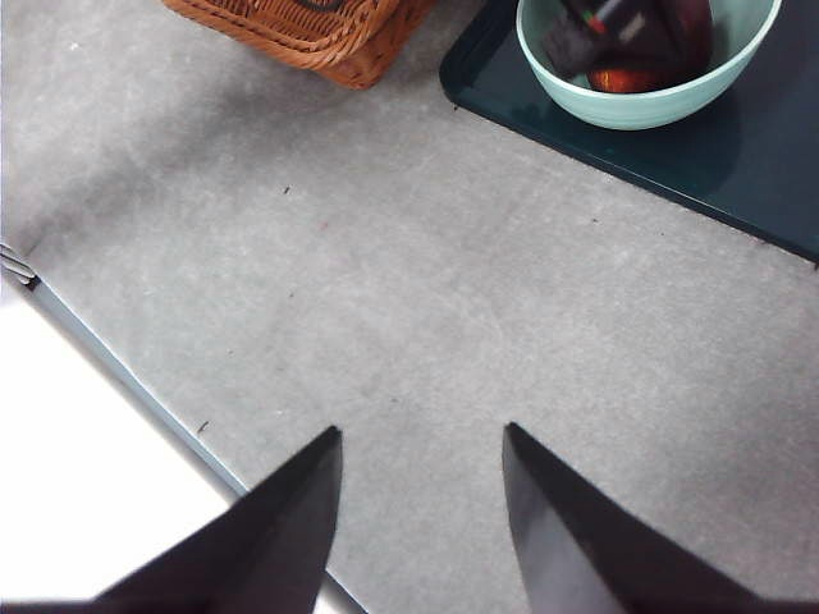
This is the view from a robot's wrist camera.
Answer left or right: which side of the dark teal tray at (737, 160) is the hand on in the photo?
Options: left | right

left

Determine whether the dark teal tray at (737, 160) is down or up from the teal bowl at (744, 22) in the image.
Options: up | down

down

The teal bowl at (744, 22) to the right of the gripper?
Options: Yes | No

Yes

